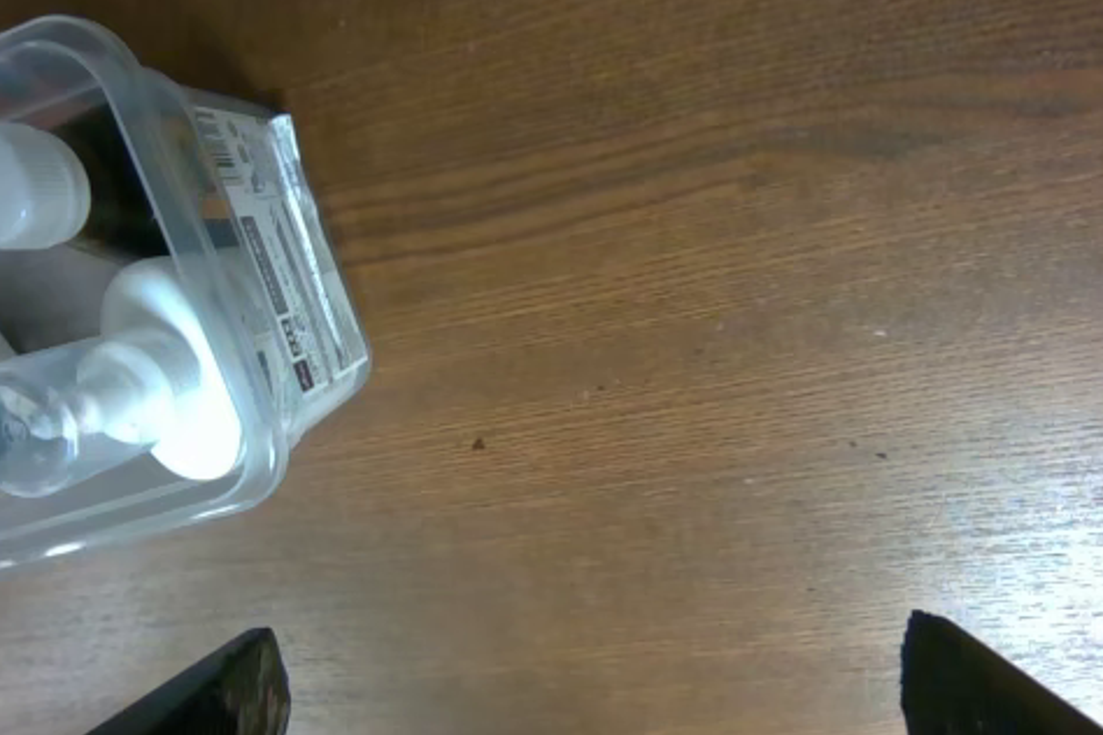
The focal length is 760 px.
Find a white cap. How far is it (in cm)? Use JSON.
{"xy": [3, 182], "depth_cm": 17.7}
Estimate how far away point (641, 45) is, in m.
0.254
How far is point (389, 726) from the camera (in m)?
0.348
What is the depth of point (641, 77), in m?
0.257
